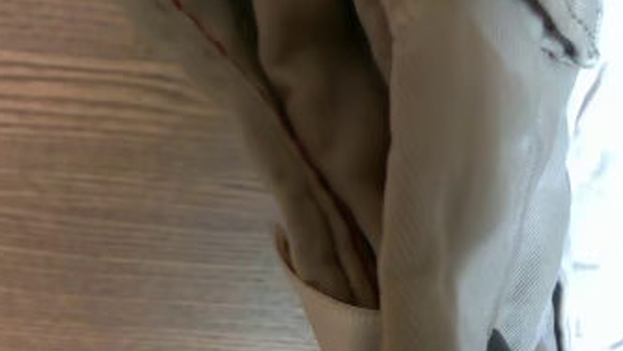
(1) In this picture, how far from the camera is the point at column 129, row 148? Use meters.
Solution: 0.298 m
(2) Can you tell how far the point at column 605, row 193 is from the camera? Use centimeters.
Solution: 27.0 cm
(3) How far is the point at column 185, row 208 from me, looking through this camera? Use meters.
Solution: 0.305 m
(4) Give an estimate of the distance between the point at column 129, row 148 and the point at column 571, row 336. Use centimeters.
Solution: 22.8 cm
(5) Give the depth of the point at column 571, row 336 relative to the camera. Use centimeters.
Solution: 28.2 cm
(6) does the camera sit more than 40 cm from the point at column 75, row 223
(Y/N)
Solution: N
